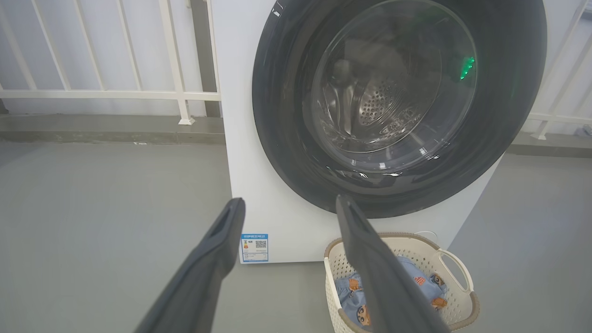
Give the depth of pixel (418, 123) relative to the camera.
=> 0.480 meters
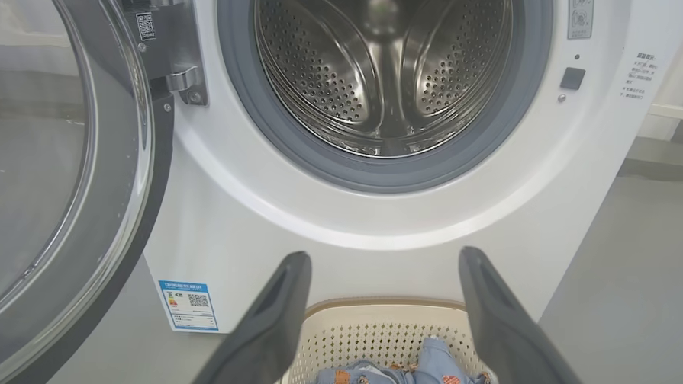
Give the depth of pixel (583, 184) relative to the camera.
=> 0.429 meters
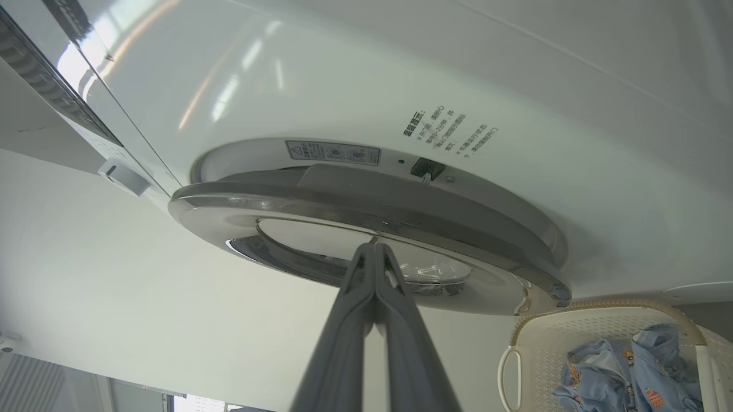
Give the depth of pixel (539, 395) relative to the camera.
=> 0.457 meters
